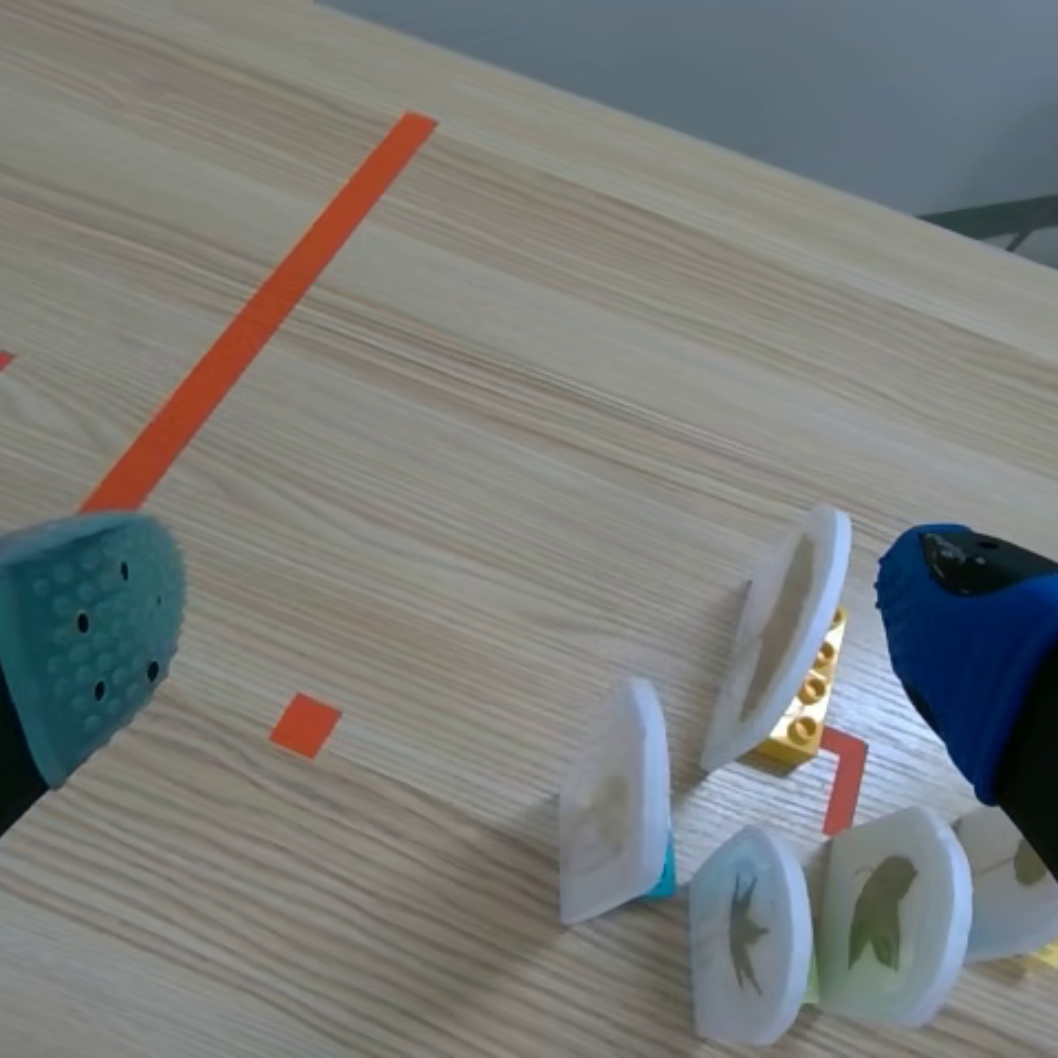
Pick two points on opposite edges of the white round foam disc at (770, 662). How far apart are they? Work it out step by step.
Physical size ≈ 9.1 cm
Opposite edges: (740, 754), (823, 505)
Size in the image = √((823 − 740)² + (754 − 505)²) = 262 px
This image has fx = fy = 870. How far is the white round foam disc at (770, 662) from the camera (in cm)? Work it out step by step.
Depth = focal length × physical size / size in the image = 870 × 9.1 / 262 = 30.2 cm
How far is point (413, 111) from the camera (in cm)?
48.6
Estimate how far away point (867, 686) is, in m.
0.362
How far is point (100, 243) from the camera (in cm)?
41.3
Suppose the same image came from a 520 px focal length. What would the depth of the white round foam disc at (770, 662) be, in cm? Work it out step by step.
Depth = focal length × physical size / size in the image = 520 × 9.1 / 262 = 18.1 cm
